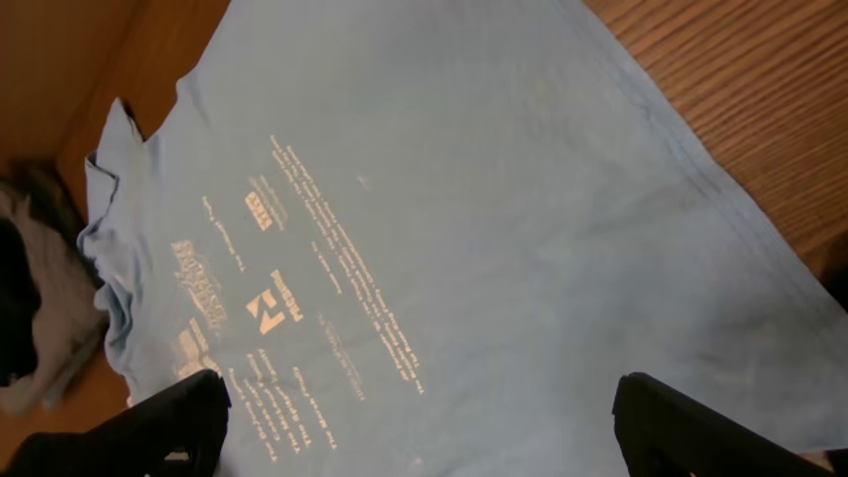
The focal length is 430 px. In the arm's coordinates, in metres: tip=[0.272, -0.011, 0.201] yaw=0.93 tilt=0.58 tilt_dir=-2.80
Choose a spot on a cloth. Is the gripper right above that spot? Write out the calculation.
Cloth: at (425, 229)
Going straight down, the gripper lands at: (577, 258)
Gap right in the picture ≈ -0.114 m
Gap up in the picture ≈ 0.012 m
Picture right, in the arm's axes = (cos(yaw), sin(yaw)) = (cos(0.93), sin(0.93)) = (0.598, 0.802)
Picture up, in the arm's axes = (-sin(yaw), cos(yaw)) = (-0.802, 0.598)
Move = gap right × picture right + gap up × picture up = -0.114 × (0.598, 0.802) + 0.012 × (-0.802, 0.598) = (-0.078, -0.084) m
Target = tip + move = (0.272, -0.011) + (-0.078, -0.084) = (0.194, -0.095) m
Distance to move = √((-0.078)² + (-0.084)²) = 0.115 m
Lined up (within 0.02 m)? 0.115 ≥ 0.02, so no
